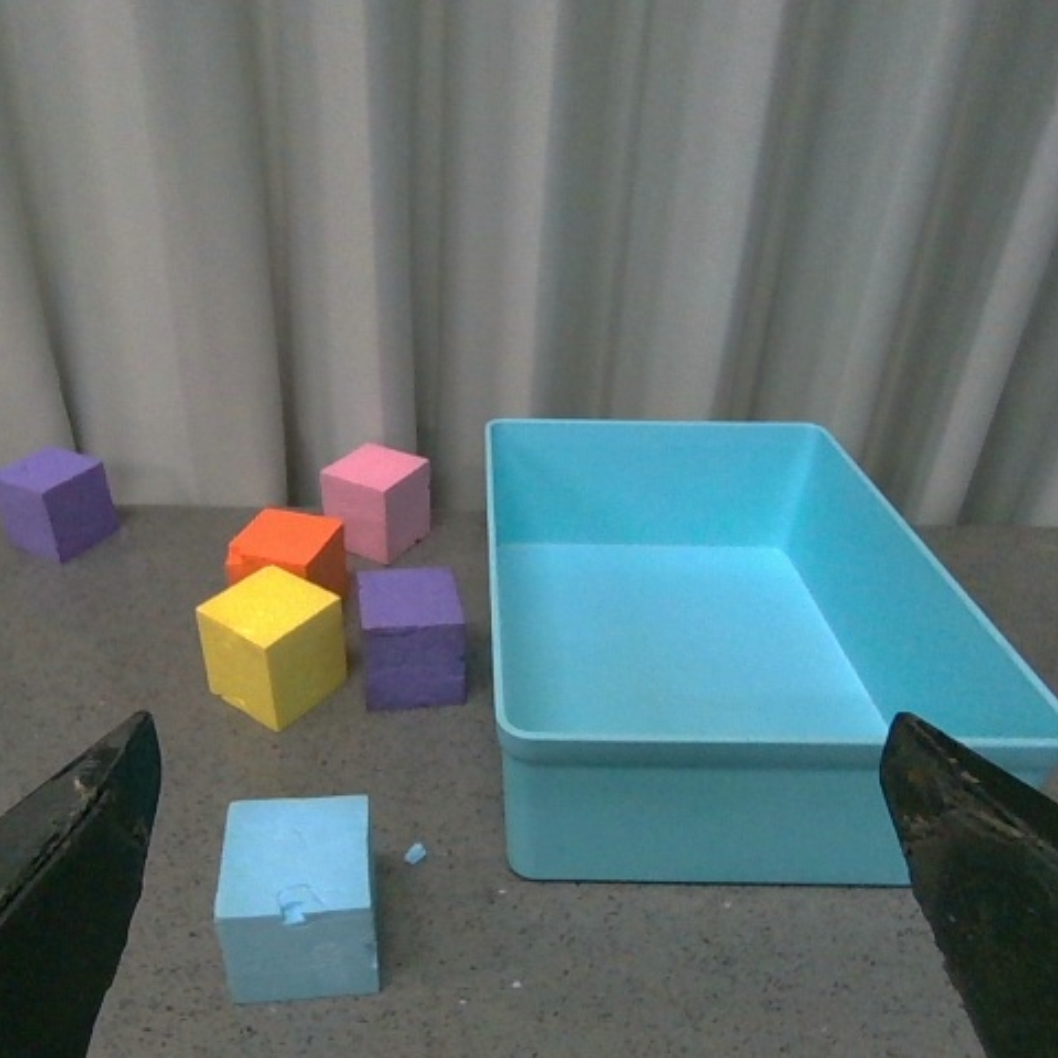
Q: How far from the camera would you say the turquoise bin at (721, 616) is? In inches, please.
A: I'd say 23.5 in.
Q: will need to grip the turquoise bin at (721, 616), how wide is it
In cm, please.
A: Looks like 28.2 cm.
